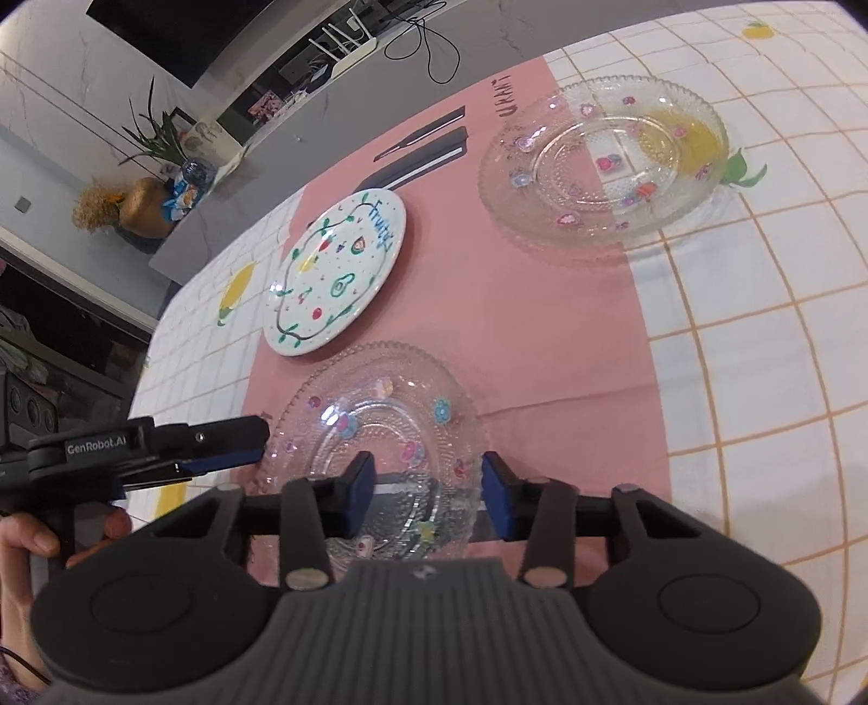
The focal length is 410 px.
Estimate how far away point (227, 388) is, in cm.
33.5
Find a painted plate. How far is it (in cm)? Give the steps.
Position in the image: (337, 270)
Opposite edges: (275, 351), (393, 192)
Size in the image = sqrt((393 - 275)**2 + (351 - 192)**2) = 198 px
Actual size ~ 14.3 cm
Distance from the camera = focal length * actual size / size in the image = 410 * 14.3 / 198 = 29.6 cm
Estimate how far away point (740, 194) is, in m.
0.14
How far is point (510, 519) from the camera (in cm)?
9.1
